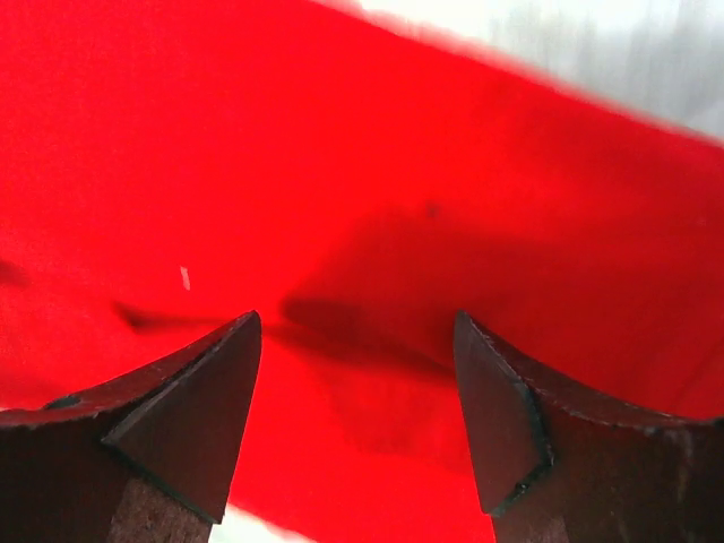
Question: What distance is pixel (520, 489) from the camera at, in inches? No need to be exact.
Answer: Pixel (520, 489) sits about 3 in away.

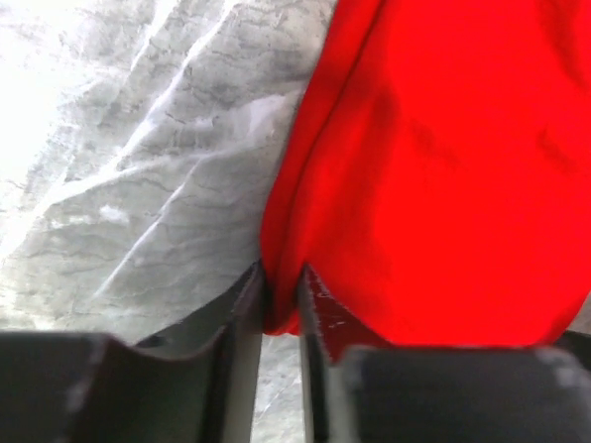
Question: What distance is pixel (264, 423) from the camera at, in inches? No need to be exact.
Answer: Pixel (264, 423) sits about 8 in away.

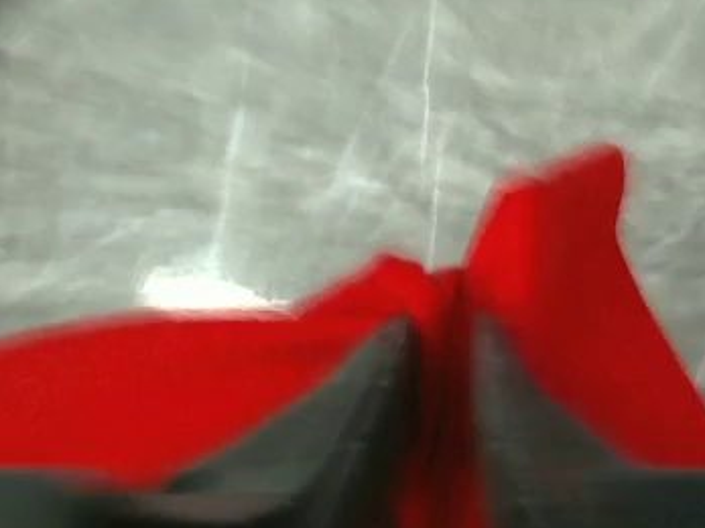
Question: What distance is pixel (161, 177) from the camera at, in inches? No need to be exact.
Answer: Pixel (161, 177) sits about 17 in away.

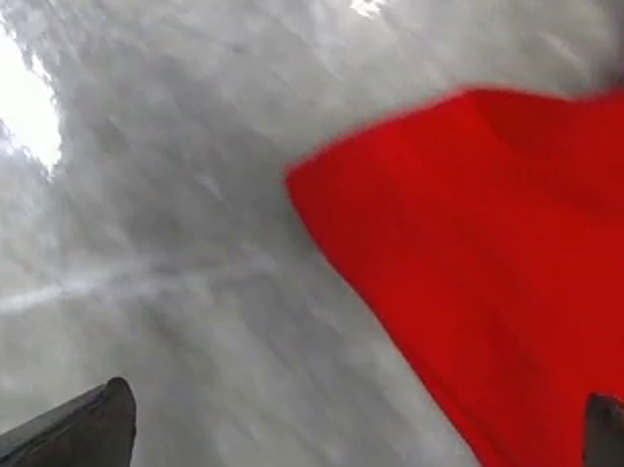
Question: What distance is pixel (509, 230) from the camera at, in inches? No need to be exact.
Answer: Pixel (509, 230) sits about 7 in away.

